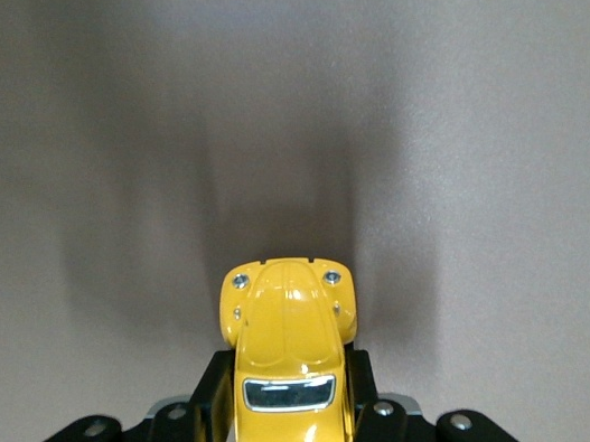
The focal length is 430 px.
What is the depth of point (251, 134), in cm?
15.5
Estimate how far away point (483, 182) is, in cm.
15.7
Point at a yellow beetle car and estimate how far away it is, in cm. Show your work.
Location: (289, 318)
Edges: (235, 369), (344, 369)
Span in pixels = 344 − 235 = 109 px
Actual span ≈ 3.3 cm
Depth = focal length × actual span / span in pixels = 430 × 3.3 / 109 = 13.0 cm
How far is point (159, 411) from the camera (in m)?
0.12
